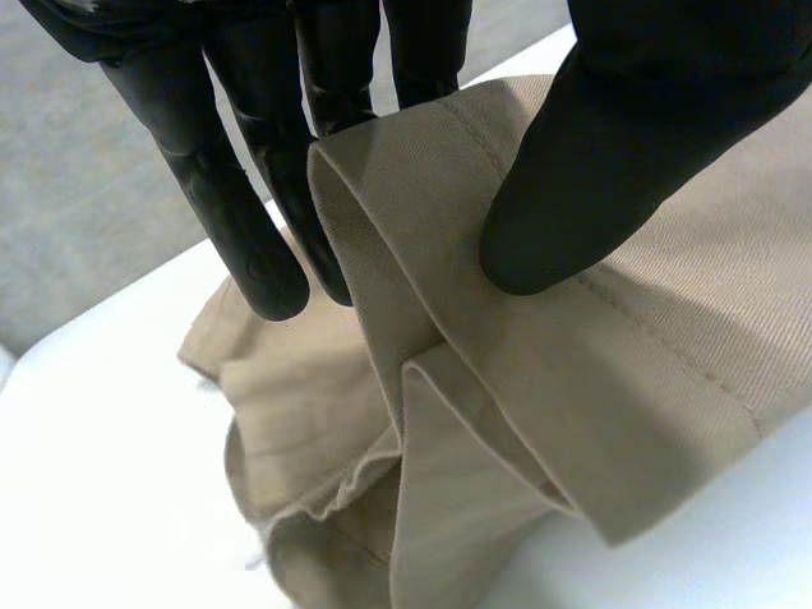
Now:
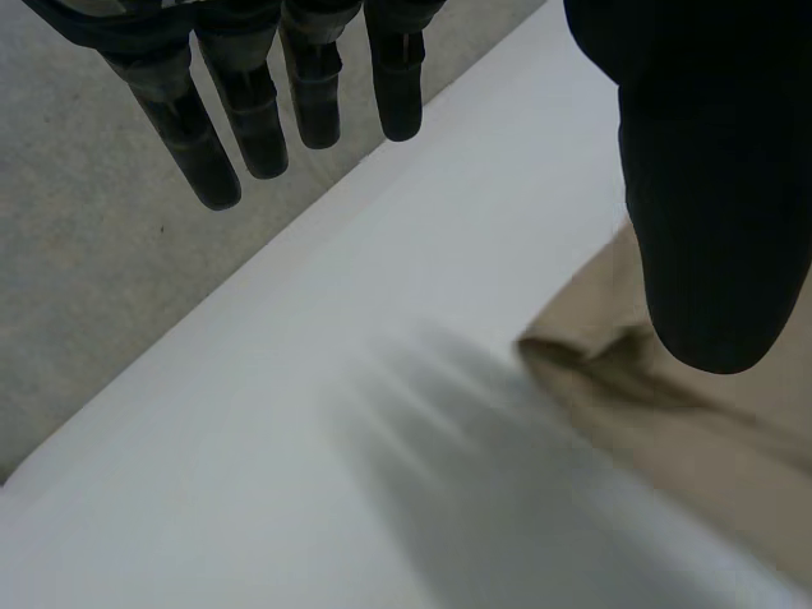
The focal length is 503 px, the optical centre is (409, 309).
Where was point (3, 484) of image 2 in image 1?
[20, 356]
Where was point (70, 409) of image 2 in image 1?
[91, 300]
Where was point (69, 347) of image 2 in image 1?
[100, 244]
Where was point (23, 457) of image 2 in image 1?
[41, 336]
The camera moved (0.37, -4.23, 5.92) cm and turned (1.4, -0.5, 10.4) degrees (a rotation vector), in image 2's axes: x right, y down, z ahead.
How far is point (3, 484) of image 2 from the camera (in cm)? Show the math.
Same point in image 1: (20, 356)
Lens distortion: small
With the camera's turn undone = (20, 356) rotated by (-1.4, 0.5, -10.4) degrees = (41, 437)
Parallax in y = 437 - 484 = -47 px
Pixels from centre = 437 - 309 = 128 px
Depth = (focal length * move down - pixels from centre * move ahead) / parallax = (503 * (-4.23) - 128 * 5.92) / (-47) = (-2127.69 - 757.76) / (-47) = -2885.45 / (-47) = 61.4 cm
